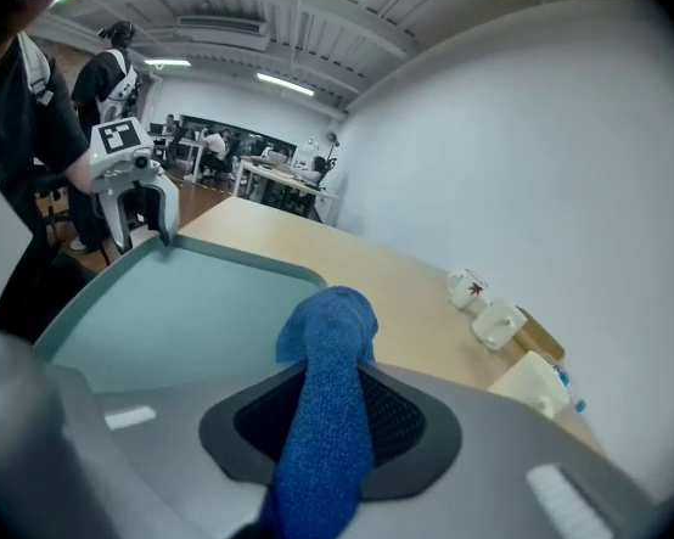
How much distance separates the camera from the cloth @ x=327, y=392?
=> 7.4 centimeters from the camera.
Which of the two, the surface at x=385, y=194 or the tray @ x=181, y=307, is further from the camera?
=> Farther: the surface at x=385, y=194
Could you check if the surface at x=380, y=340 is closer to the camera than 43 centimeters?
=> yep
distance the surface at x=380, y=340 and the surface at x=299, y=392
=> Straight line: 16.0 centimeters.
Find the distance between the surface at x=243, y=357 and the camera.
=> 13.3 centimeters.
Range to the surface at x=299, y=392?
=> Approximately 8.0 centimeters.
